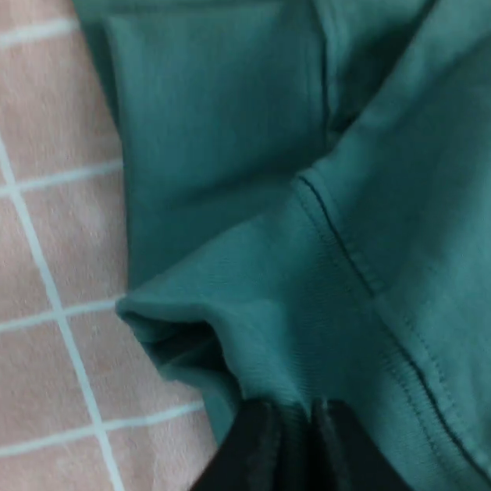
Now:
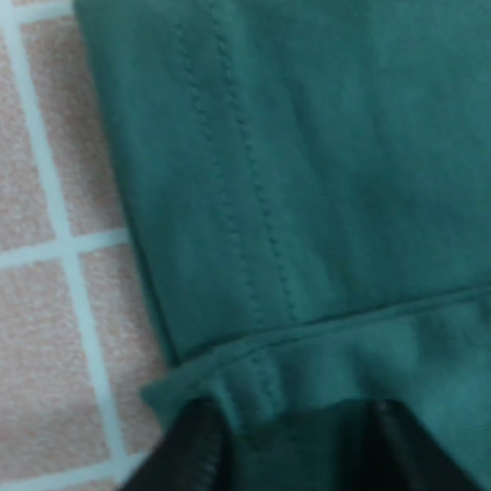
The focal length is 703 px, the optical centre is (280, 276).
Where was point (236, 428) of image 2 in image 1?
moved
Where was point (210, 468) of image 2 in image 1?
on the gripper
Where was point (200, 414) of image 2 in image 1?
on the gripper
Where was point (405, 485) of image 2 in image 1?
on the gripper
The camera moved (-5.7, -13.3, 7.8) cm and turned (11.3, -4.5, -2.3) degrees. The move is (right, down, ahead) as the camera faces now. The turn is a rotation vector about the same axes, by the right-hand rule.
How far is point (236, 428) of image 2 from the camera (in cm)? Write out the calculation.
Same point in image 1: it moved, so can't triangulate
Depth ≈ 11.6 cm
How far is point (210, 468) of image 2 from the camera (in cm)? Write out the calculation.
Same point in image 1: it moves with the camera, so can't triangulate
Depth ≈ 9.4 cm
